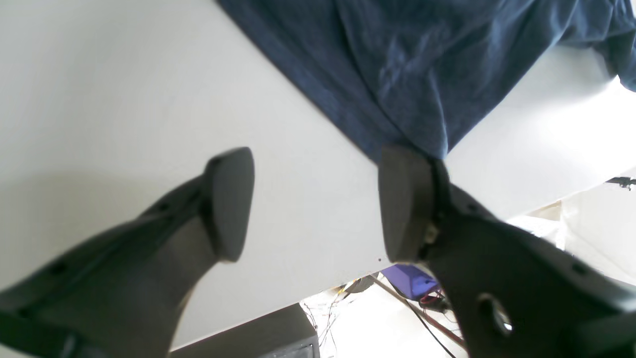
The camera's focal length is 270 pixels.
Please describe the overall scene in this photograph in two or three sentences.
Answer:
A dark blue-grey piece of fabric lies across a pale, flat surface, seen from above at an angle. Two dark gripper fingers extend into view from the lower corners. Beyond the edge of the surface, there is a cluttered area containing cables, a purple item and other objects.
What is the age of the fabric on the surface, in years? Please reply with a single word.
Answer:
Unknown
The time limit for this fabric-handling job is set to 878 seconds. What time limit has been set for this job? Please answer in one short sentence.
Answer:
The time limit is 878 seconds.
What's the z-distance of the point at pixel (258,338) from the camera? Give it in centimetres.
Answer:
52.7cm
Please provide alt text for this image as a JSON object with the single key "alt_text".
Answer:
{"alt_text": "Dark blue-grey fabric on a pale surface, viewed between two dark gripper fingers"}
